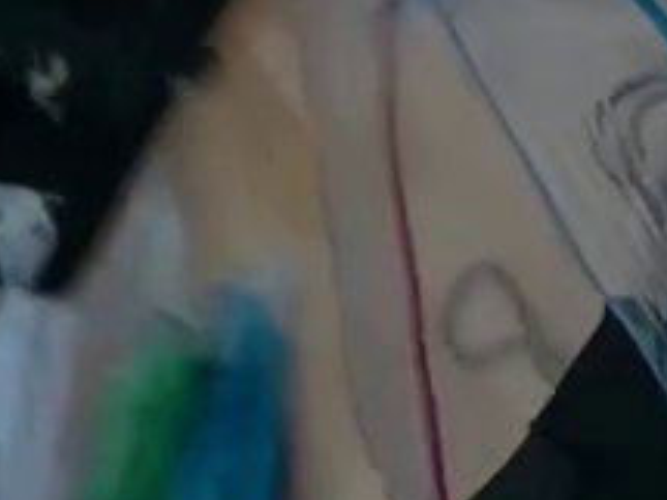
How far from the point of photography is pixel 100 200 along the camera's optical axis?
563mm

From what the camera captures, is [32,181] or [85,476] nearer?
[85,476]

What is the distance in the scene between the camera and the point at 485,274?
32.8 cm

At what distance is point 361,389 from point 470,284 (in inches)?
2.85

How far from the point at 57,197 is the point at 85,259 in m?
0.035

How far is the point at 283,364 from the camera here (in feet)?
1.417

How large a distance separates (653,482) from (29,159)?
516 mm

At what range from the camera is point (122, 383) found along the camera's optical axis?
427 millimetres

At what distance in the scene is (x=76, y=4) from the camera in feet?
0.519

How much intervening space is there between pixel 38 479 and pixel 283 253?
124mm

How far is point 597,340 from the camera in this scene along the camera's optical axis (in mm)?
92

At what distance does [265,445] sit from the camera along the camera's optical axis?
414 millimetres

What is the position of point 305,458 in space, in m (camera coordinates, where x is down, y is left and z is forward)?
(0.080, 0.009, 0.413)

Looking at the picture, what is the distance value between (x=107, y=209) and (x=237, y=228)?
112 mm

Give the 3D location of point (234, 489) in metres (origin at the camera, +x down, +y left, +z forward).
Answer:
(0.089, 0.035, 0.408)

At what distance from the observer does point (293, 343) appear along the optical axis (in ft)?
1.413

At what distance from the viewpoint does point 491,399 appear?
0.325 metres

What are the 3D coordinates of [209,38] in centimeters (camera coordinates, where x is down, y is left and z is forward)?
(-10.7, 6.0, 52.9)
